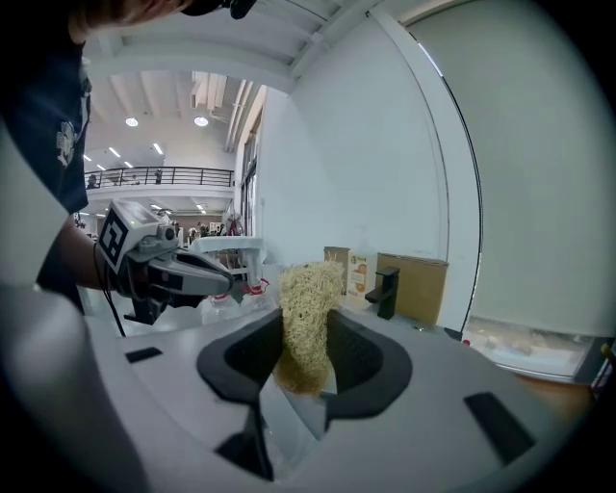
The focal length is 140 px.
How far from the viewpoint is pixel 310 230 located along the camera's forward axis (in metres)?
1.000

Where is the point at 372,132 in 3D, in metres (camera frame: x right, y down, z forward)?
(0.304, -0.521, 0.566)

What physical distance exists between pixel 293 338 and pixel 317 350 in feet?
0.070

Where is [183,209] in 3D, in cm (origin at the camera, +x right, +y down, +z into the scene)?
(-509.1, -130.9, 478.9)

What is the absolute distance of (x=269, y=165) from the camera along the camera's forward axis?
5.750ft

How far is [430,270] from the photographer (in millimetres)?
384

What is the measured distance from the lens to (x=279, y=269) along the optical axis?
4.260ft

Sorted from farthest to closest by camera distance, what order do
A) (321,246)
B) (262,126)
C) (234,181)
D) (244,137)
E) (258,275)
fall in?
(234,181) > (244,137) > (262,126) > (258,275) > (321,246)

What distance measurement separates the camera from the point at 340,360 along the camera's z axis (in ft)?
0.275

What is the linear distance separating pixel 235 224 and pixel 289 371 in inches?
184.17

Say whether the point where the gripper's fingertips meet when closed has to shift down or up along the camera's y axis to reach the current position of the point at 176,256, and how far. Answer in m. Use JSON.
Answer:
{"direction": "up", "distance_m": 0.031}

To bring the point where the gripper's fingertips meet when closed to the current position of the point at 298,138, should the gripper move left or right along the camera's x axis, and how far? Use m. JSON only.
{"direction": "left", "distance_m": 0.076}

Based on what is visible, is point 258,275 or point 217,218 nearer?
point 258,275

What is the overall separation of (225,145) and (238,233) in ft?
12.269

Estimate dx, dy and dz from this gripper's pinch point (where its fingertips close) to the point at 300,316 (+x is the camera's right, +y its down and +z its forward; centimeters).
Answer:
(0.2, 0.2, -0.7)

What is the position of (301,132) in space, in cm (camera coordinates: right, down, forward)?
(-5.6, -94.1, 108.2)

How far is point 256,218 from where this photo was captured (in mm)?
2164

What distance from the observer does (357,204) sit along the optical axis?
2.202 feet

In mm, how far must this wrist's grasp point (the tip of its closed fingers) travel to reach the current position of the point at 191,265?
144

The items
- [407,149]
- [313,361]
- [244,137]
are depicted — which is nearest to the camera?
[313,361]

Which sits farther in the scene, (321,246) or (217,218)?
(217,218)

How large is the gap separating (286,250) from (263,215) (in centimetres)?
83.1

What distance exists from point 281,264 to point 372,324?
4.575ft

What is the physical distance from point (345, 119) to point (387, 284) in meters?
0.891

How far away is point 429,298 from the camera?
37.9 centimetres

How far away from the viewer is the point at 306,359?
9.5 centimetres

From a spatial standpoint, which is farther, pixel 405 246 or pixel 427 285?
pixel 405 246
